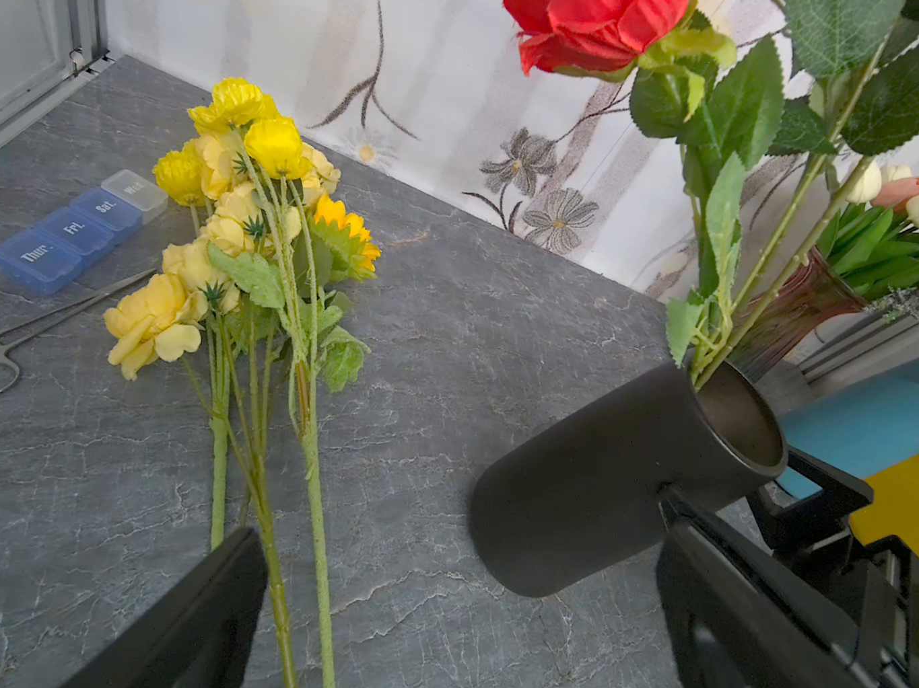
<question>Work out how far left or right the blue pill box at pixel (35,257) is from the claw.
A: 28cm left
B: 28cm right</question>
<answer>A</answer>
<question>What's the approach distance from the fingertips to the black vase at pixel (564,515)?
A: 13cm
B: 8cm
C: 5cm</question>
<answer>A</answer>
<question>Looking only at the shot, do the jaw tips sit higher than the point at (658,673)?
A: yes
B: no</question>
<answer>A</answer>
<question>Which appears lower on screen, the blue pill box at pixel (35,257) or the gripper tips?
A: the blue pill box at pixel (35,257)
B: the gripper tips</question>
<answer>B</answer>
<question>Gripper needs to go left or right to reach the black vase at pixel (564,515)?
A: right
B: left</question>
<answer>A</answer>
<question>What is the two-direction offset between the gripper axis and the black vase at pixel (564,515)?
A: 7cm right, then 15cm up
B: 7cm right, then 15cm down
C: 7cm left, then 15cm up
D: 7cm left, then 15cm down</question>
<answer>B</answer>
